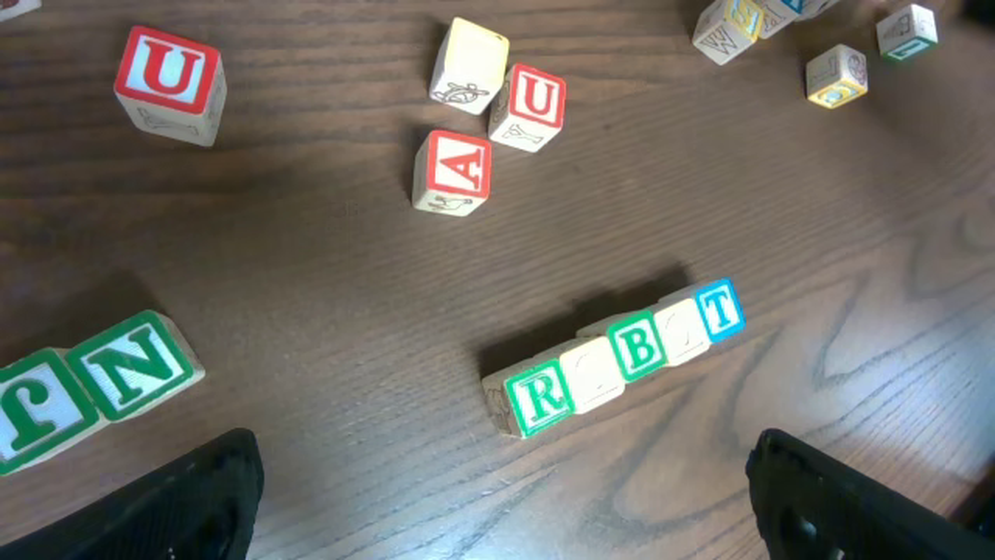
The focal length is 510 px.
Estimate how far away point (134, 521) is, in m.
0.065
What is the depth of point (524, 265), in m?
0.273
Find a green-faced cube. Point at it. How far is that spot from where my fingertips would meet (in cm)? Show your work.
Where the fingertips would meet: pixel (496, 459), depth: about 9.5 cm
Green-faced cube: pixel (136, 364), depth: about 17.4 cm
Ahead = object depth - fingertip depth = 17.4 - 9.5 = 7.9 cm
Right of the fingertips: about -12.6 cm
Down from the fingertips: about -0.5 cm
Distance = sqrt(ahead^2 + right^2 + down^2) = sqrt(7.9^2 + (-12.6)^2 + (-0.5)^2) = 14.9 cm
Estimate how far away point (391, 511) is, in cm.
22.7
